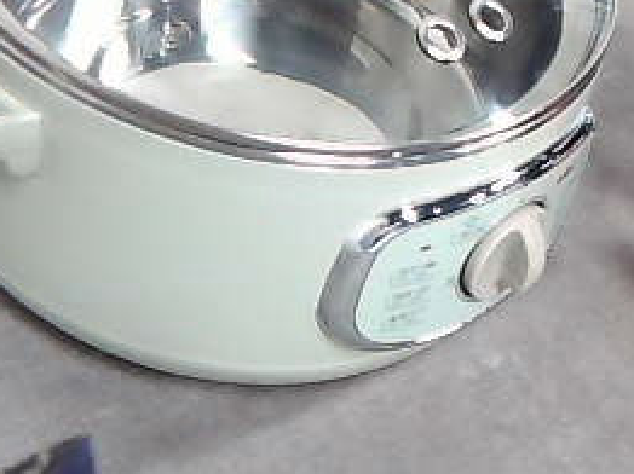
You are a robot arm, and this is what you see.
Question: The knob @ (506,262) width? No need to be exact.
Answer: 3 cm.

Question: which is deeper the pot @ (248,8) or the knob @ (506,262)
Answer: The pot.

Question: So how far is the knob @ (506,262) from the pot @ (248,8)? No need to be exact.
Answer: 19 cm.

